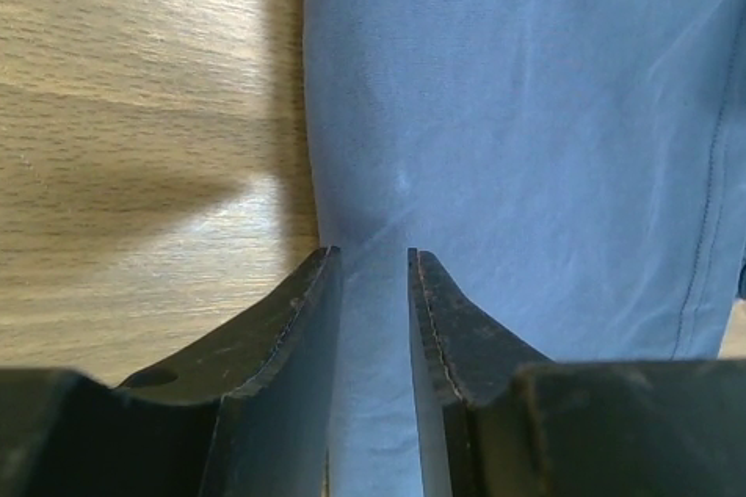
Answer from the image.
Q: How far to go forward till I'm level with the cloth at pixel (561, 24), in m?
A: 0.082
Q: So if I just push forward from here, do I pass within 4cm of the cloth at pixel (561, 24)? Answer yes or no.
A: No.
